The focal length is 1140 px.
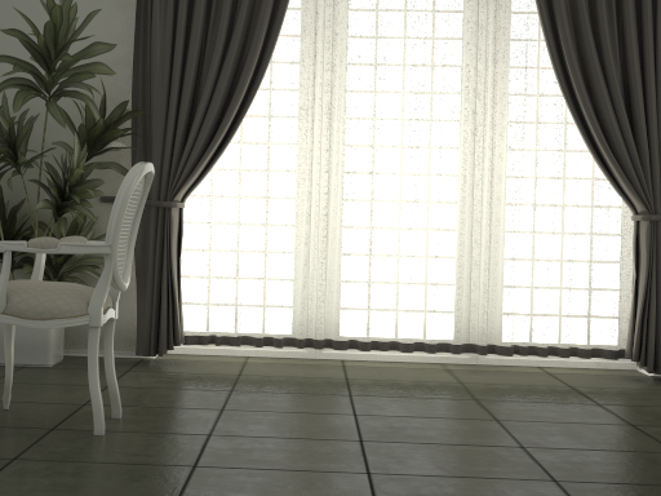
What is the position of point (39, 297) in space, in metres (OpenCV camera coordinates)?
(-1.11, 0.19, 4.28)

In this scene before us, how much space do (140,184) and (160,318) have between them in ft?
7.12

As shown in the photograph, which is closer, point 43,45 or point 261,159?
point 43,45

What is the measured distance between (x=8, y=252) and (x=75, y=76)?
2.01 meters

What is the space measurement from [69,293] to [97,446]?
621mm

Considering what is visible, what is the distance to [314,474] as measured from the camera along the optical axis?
12.4ft

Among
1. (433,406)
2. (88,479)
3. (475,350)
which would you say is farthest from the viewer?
(475,350)

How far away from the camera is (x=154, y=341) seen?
658 centimetres

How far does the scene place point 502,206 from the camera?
22.4ft

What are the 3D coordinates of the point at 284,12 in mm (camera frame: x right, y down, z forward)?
(-267, -1370, 6596)

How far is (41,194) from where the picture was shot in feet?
22.4

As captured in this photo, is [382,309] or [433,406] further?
[382,309]

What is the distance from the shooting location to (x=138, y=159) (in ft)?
21.9

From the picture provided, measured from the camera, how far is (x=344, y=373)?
6.45m

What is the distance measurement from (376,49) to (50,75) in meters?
1.93

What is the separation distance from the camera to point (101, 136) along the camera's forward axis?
642 cm

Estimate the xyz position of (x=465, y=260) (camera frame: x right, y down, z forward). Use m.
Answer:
(0.79, 0.07, 6.82)

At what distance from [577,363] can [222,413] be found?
2.97 metres

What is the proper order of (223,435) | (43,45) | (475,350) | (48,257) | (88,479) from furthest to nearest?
(475,350) → (48,257) → (43,45) → (223,435) → (88,479)

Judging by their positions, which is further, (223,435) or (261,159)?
(261,159)

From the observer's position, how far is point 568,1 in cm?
668

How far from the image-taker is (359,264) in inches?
270

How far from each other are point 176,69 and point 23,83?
35.9 inches
